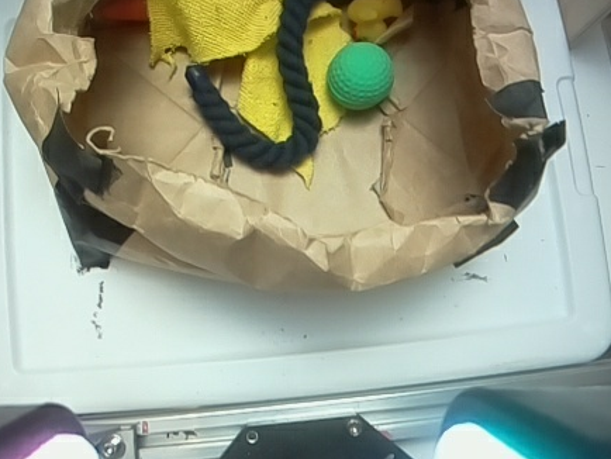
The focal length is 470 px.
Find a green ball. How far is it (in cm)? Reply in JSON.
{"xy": [361, 72], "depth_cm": 27.8}
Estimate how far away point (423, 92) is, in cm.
30.6
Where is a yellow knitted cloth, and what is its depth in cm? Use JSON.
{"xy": [216, 9], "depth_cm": 27.6}
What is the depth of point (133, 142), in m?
0.308
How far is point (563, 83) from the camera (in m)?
0.314
